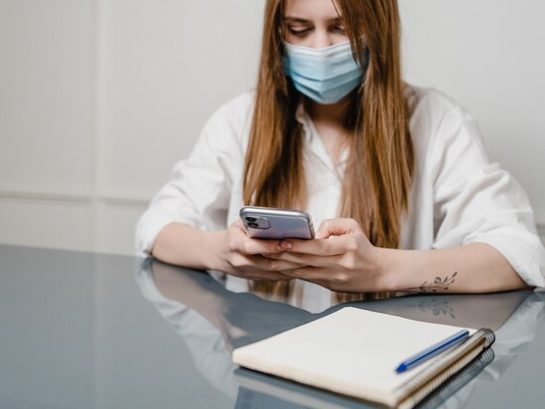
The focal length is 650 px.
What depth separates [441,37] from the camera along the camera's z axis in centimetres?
179

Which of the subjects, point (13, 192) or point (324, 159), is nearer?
point (324, 159)

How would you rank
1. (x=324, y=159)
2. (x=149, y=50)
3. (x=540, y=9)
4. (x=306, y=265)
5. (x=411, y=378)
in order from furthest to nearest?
(x=149, y=50)
(x=540, y=9)
(x=324, y=159)
(x=306, y=265)
(x=411, y=378)

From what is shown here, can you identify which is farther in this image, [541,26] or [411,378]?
[541,26]

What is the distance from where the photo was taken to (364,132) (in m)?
1.33

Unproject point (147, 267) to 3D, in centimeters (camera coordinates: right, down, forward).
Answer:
(-23, 12, 121)

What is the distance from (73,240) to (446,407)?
1.95m

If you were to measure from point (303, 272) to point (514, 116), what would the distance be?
1026 millimetres

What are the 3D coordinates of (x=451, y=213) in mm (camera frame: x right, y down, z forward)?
(355, 18, 1304)

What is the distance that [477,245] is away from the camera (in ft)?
3.64

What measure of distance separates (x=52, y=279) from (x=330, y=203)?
60 cm

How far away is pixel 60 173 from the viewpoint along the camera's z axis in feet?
7.47

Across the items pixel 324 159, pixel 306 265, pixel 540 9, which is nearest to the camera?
pixel 306 265

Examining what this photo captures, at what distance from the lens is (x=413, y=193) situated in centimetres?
139

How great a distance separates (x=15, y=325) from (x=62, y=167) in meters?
1.55

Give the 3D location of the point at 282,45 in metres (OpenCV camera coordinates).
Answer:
(0.02, -0.33, 1.35)

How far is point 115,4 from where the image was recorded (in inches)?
83.9

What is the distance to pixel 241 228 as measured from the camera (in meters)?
1.03

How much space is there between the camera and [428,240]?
1.39 meters

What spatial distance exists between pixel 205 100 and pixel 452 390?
1.58 metres

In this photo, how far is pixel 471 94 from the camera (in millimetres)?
1795

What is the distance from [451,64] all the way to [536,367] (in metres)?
1.25

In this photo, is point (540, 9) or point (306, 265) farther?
point (540, 9)
